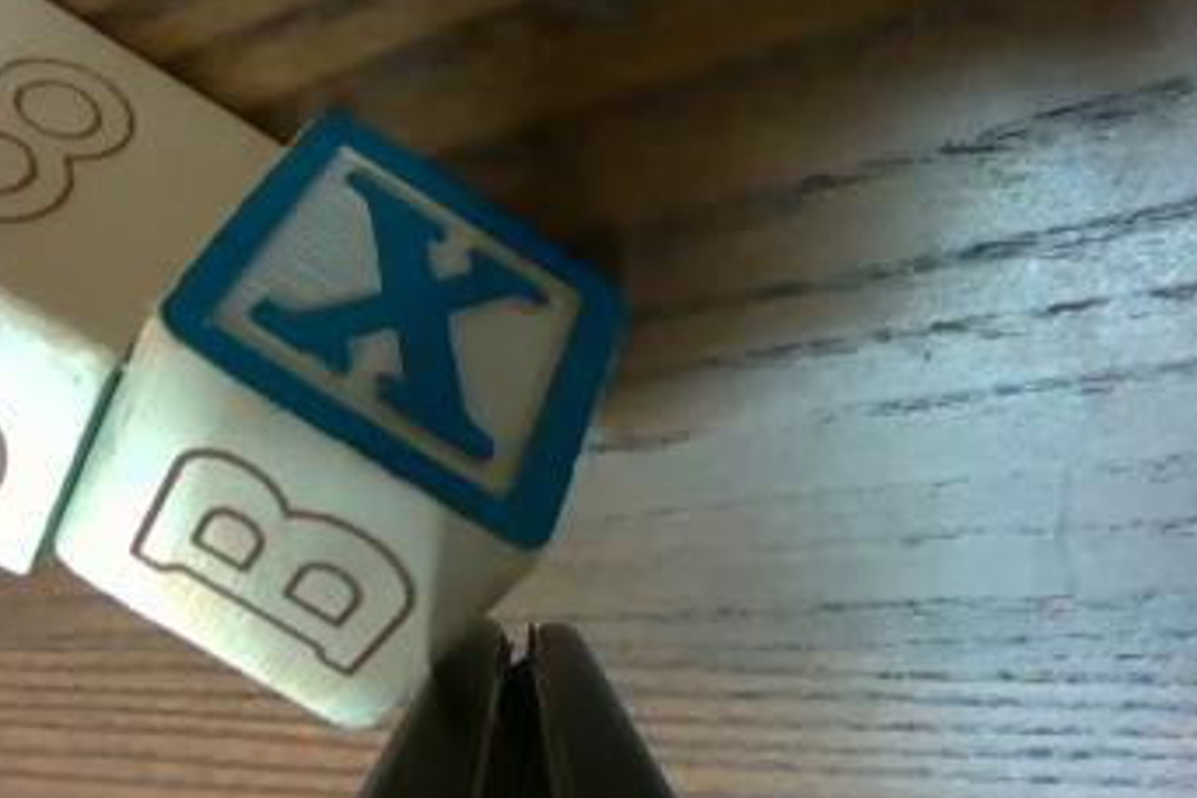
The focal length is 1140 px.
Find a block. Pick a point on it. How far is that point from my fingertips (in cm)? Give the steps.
Where the fingertips would meet: pixel (509, 685), depth: about 9.5 cm
Block: pixel (330, 460), depth: about 7.7 cm
Ahead = object depth - fingertip depth = 7.7 - 9.5 = -1.8 cm
Right of the fingertips: about -1.2 cm
Down from the fingertips: about -2.2 cm
Distance = sqrt(ahead^2 + right^2 + down^2) = sqrt((-1.8)^2 + (-1.2)^2 + (-2.2)^2) = 3.1 cm
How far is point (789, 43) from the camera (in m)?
0.081
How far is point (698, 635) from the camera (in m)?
0.121
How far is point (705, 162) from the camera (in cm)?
8.9
